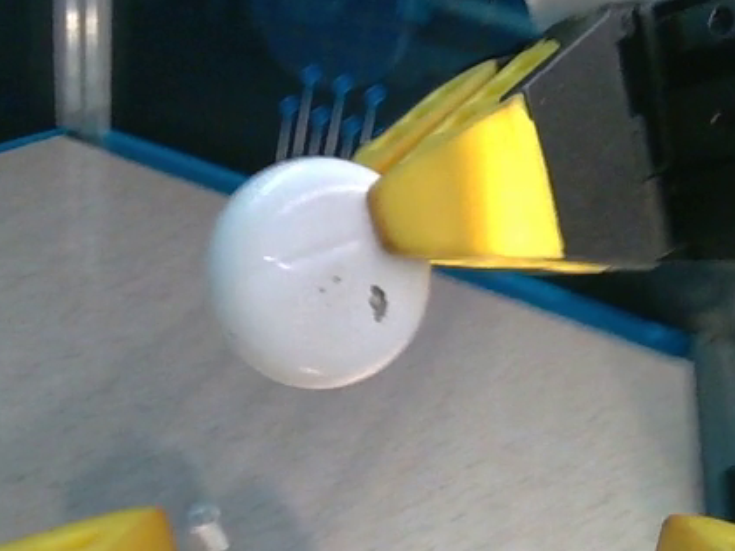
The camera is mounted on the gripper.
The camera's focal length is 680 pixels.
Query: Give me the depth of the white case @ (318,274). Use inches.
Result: 5
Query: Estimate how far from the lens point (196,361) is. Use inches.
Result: 19
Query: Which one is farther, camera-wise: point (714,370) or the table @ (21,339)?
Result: point (714,370)
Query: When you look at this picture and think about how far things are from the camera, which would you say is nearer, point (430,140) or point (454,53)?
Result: point (430,140)
